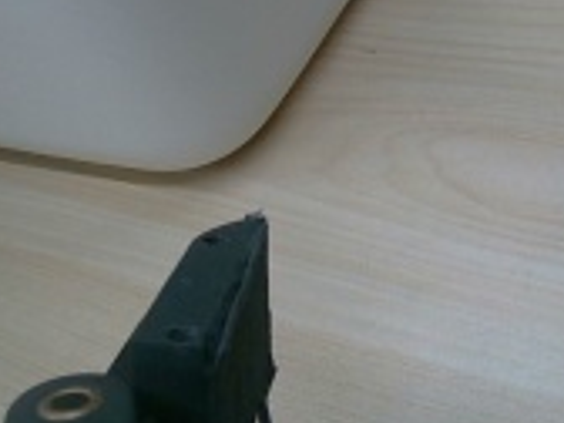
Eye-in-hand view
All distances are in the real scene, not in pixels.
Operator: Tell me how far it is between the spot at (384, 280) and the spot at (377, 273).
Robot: 0.3 centimeters
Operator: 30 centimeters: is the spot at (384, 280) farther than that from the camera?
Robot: no
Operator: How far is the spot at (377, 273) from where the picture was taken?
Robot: 18.8 centimeters
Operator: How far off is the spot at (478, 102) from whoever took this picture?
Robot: 22.1 centimeters
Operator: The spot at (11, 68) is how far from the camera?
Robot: 20.9 centimeters
